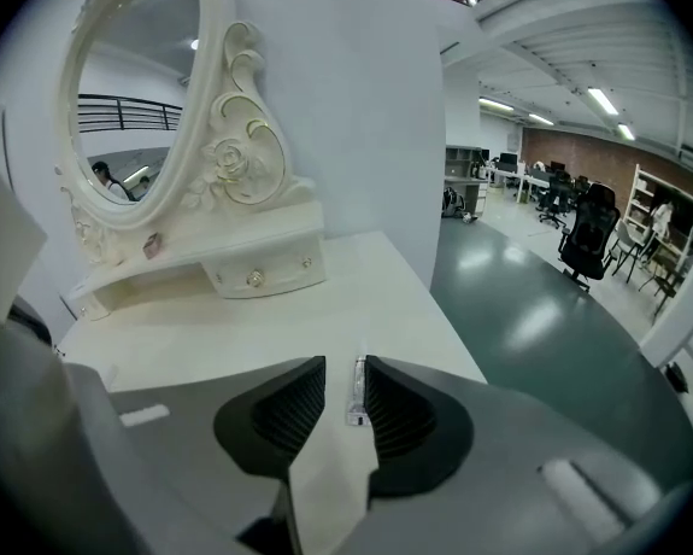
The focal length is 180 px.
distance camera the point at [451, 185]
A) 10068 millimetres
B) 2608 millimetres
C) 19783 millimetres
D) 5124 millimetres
B
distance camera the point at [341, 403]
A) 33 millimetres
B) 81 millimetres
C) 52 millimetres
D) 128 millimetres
D
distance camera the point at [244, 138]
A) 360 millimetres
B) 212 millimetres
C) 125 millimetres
B
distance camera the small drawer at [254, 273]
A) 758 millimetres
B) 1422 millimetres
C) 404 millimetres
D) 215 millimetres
D
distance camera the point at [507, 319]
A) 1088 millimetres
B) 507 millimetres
A
